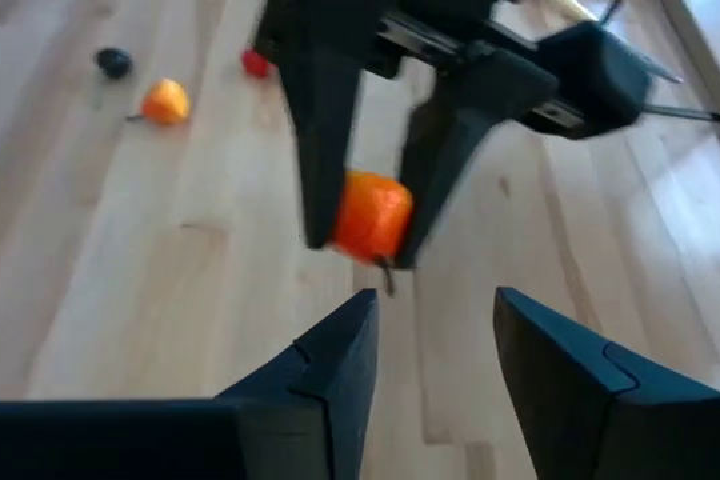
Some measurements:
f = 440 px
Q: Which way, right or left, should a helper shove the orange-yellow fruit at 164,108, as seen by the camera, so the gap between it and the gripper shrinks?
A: Right.
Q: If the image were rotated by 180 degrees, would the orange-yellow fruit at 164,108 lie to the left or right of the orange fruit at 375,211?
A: Right.
